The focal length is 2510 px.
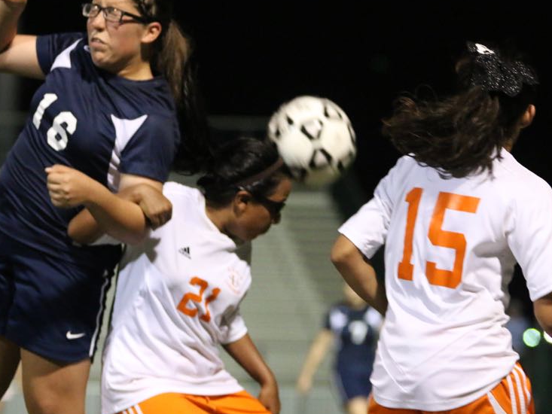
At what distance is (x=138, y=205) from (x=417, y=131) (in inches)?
33.6

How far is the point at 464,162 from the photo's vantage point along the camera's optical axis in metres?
6.90

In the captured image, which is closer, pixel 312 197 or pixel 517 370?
pixel 517 370

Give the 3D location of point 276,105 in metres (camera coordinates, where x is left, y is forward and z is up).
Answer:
(0.00, 40.90, 1.65)

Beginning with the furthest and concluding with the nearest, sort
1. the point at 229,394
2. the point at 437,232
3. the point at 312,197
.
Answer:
the point at 312,197
the point at 229,394
the point at 437,232

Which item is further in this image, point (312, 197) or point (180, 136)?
point (312, 197)

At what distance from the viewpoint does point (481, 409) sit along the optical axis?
6.82m

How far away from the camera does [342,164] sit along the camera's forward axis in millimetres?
9160

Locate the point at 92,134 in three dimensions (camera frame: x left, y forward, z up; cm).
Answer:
(55, 755, 22)

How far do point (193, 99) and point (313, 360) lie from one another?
10.5 meters

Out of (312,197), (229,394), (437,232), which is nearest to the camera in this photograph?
(437,232)

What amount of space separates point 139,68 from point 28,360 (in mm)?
983

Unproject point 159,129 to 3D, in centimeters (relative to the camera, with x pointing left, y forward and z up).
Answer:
(35, 755, 23)

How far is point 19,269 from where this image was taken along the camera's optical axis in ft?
25.6

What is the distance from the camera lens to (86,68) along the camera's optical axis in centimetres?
786

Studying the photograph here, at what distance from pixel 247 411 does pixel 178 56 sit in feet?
4.20

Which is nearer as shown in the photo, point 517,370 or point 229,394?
point 517,370

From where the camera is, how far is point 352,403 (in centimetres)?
1728

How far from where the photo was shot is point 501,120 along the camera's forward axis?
7.06m

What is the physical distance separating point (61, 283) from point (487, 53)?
5.19 feet

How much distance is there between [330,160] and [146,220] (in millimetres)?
1814

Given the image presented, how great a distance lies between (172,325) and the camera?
8248mm

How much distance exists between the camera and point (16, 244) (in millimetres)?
7767
